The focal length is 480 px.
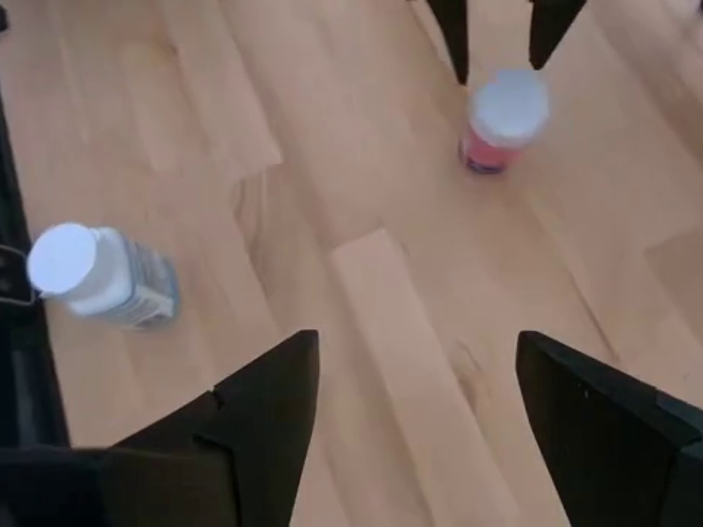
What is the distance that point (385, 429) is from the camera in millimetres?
282

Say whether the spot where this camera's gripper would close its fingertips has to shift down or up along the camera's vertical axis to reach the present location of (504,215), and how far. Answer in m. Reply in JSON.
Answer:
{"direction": "up", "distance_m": 0.051}

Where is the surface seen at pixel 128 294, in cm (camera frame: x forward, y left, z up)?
(27.4, 12.5, -1.8)

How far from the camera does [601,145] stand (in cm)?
31.1

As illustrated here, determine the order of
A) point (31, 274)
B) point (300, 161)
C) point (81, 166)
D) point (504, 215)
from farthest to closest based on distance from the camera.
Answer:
point (81, 166) > point (300, 161) > point (504, 215) > point (31, 274)

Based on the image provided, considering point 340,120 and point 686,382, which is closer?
point 686,382

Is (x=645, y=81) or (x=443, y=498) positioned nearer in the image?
(x=443, y=498)

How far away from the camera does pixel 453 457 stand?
0.271 m

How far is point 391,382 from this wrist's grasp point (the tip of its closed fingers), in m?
0.189

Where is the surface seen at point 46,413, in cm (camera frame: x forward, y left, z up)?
(32.0, 20.0, -9.9)

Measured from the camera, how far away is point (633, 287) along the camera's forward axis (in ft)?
0.925

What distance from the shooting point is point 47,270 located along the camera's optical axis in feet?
0.825

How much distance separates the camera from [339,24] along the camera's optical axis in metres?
0.376

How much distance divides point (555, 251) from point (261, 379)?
0.864 ft

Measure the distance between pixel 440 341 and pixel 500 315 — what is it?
4.1 centimetres

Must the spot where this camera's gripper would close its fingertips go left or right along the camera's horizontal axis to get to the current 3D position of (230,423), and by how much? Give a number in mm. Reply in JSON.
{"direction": "left", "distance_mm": 33}

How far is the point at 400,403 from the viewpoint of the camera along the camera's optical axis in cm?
28.5

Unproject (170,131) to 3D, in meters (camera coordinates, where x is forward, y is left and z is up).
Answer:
(0.372, 0.138, 0.102)

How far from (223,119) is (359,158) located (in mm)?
113

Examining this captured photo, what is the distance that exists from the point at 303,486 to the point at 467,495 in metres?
0.095

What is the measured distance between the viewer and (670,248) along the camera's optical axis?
0.935 ft

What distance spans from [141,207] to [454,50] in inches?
9.78

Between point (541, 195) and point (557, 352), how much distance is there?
0.243 meters

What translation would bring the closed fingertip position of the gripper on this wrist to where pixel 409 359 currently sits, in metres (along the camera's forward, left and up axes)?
(0.184, -0.019, -0.040)

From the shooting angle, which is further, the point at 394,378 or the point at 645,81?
the point at 645,81

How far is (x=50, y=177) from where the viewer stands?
37.7cm

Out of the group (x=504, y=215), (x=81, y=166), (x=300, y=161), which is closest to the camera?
(x=504, y=215)
